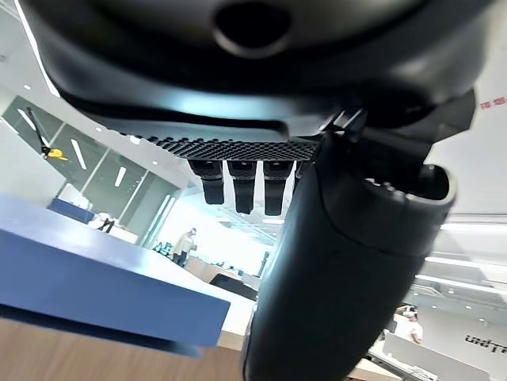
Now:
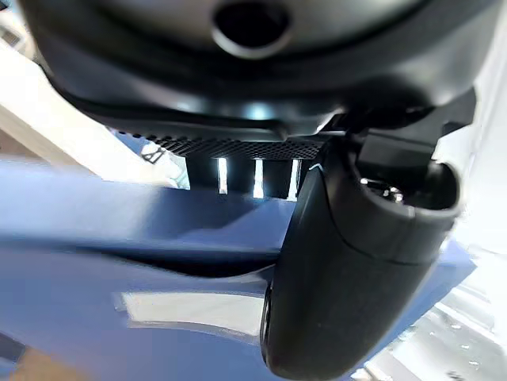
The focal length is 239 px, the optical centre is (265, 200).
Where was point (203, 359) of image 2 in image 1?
out of view
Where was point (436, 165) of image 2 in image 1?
on the gripper
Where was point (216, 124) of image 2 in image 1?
on the gripper
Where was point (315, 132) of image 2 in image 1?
on the gripper
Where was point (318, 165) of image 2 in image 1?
on the gripper
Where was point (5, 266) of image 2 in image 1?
out of view
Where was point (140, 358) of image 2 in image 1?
out of view
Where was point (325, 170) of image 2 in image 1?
on the gripper
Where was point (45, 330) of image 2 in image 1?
out of view
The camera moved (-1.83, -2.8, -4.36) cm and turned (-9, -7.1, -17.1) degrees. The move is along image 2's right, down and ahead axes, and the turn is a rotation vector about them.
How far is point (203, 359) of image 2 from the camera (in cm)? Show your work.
Same point in image 1: out of view, so can't triangulate
Estimated depth ≈ 14.6 cm
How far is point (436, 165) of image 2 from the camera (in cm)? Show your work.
Same point in image 1: it moves with the camera, so can't triangulate
Estimated depth ≈ 6.2 cm
